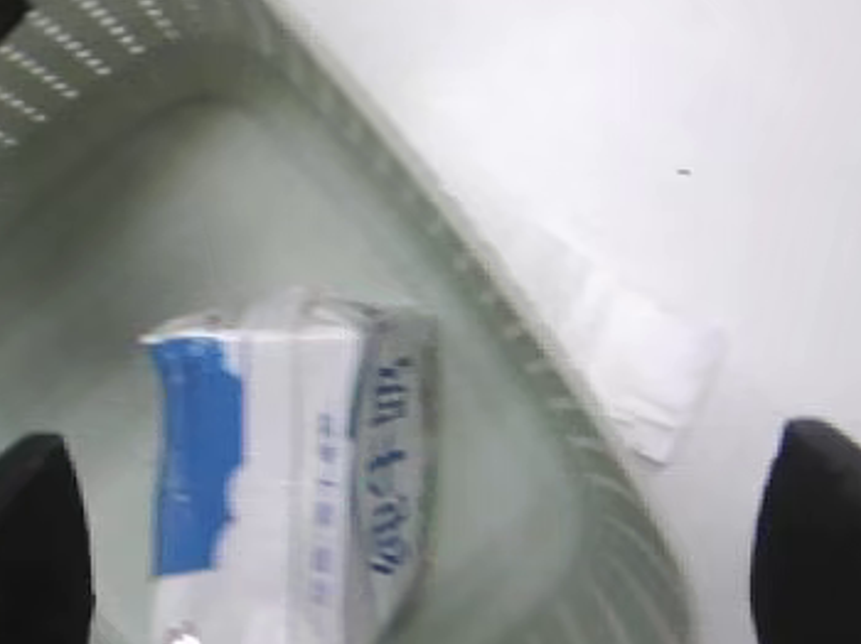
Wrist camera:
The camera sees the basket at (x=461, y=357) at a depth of 34.0 centimeters.
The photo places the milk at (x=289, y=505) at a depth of 25.0 centimeters.
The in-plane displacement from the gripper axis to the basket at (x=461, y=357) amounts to 1.2 centimeters right and 8.9 centimeters down.
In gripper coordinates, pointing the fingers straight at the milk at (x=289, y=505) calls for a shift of 2.8 centimeters left and 7.4 centimeters down.
